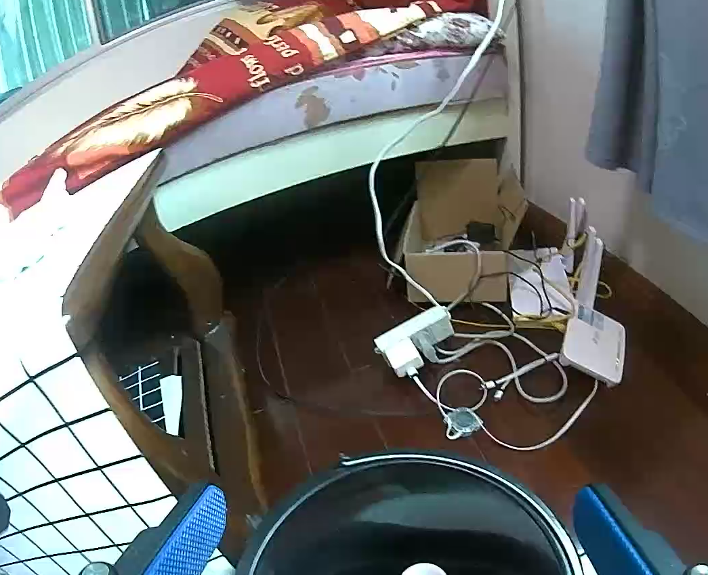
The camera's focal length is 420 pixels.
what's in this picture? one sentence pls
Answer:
A gripper camera view of a bedroom corner with a bed, a wooden piece of furniture, an open cardboard box, and a white router and power strip with tangled cables on a dark wood floor.
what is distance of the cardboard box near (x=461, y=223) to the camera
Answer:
95.1 cm
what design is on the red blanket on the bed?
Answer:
a feather and lettering
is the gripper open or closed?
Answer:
The gripper is open, with its two blue fingers spread apart.
